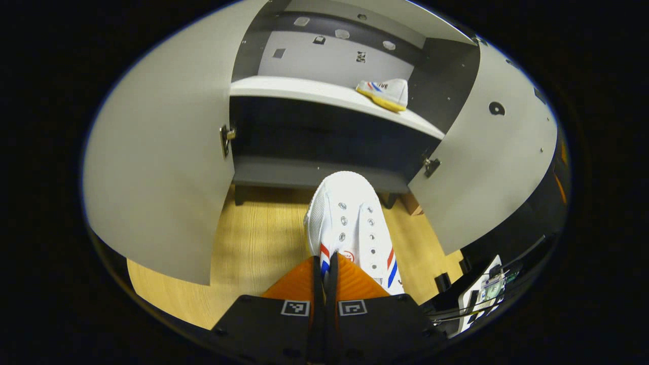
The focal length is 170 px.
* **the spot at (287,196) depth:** 399mm
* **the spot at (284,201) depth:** 387mm
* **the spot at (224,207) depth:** 329mm
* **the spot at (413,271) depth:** 306mm
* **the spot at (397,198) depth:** 480mm
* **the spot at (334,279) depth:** 92mm
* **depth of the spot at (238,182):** 336mm
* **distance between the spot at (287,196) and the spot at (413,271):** 395mm
